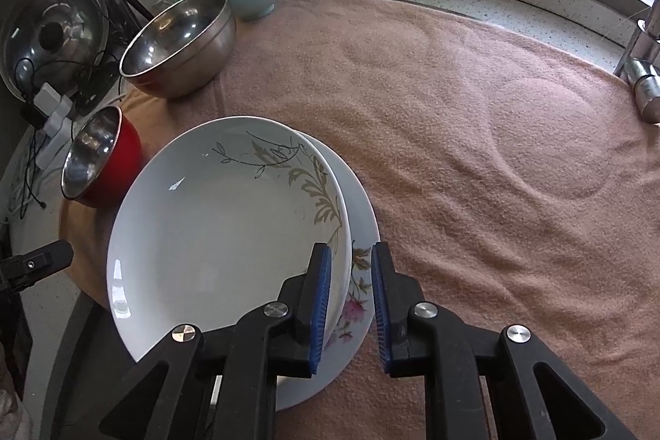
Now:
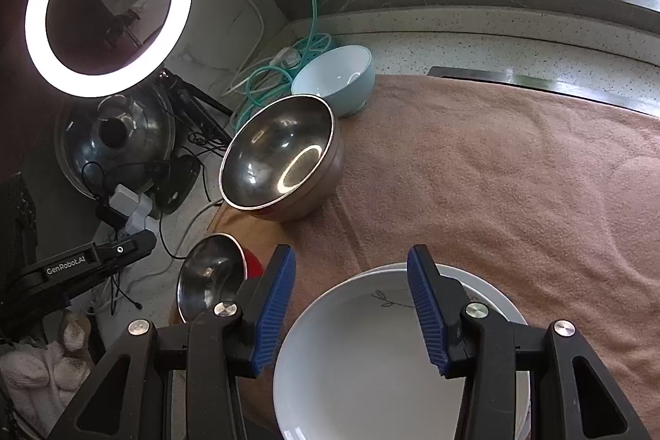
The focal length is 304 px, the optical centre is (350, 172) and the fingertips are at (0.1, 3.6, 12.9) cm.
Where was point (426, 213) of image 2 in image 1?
[293, 93]
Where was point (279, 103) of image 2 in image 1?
out of view
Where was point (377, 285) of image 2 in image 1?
[219, 140]
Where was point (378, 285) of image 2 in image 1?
[220, 140]
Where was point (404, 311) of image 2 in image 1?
[241, 168]
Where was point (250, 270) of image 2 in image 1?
[121, 134]
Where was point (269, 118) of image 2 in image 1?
[177, 10]
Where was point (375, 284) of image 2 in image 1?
[217, 139]
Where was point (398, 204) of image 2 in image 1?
[270, 86]
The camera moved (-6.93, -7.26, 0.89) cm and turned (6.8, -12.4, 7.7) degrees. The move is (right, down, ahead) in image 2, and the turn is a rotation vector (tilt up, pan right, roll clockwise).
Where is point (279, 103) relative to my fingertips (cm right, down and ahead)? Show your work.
Same point in image 1: out of view, so can't triangulate
Depth: about 34.4 cm
Right of the camera: about -8.4 cm
Down from the camera: about -8.1 cm
Offset = (right, down, depth) - fingertips = (-8.4, -8.1, 34.4) - (0.1, 3.6, 12.9) = (-8.5, -11.7, 21.5) cm
Is that point where the fingertips would close? no
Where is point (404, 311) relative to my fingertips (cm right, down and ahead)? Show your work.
Same point in image 1: (241, 168)
Lens distortion: too large to triangulate
Depth: about 20.6 cm
Right of the camera: about 4.0 cm
Down from the camera: about 10.2 cm
Offset = (right, down, depth) - fingertips = (4.0, 10.2, 20.6) - (0.1, 3.6, 12.9) = (3.9, 6.6, 7.7) cm
Is that point where the fingertips would close? no
